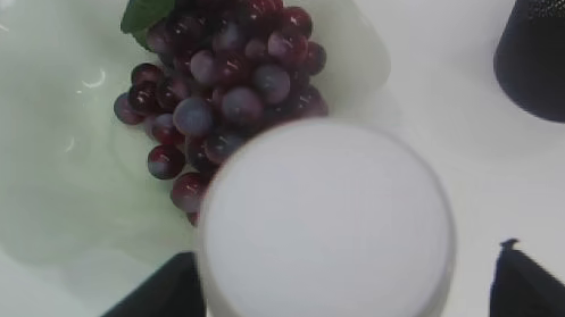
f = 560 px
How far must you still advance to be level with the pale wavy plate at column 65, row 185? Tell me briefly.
Around 161 millimetres forward.

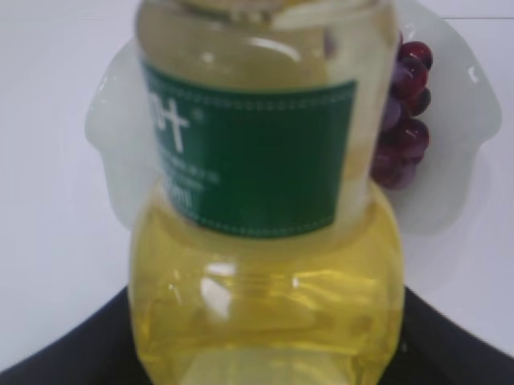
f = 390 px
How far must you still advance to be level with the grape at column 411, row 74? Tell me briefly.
Around 91 millimetres forward.

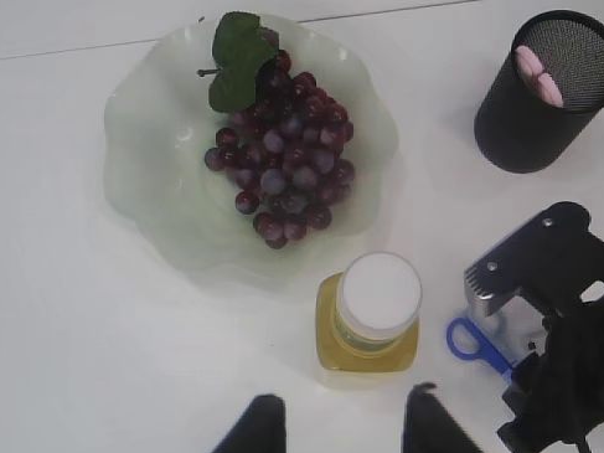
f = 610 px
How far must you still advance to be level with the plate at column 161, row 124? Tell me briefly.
Around 402 millimetres forward.

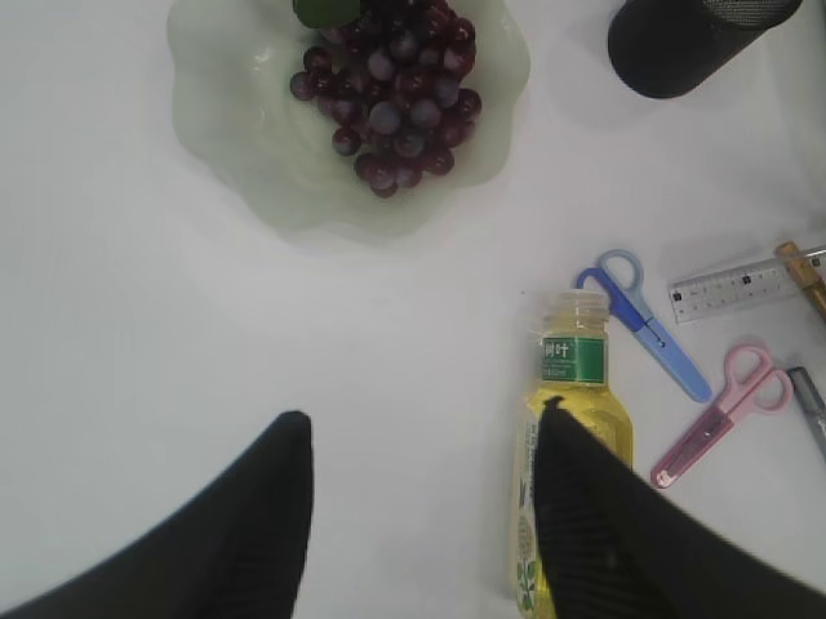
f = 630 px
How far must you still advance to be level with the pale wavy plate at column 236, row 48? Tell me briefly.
Around 346 millimetres forward.

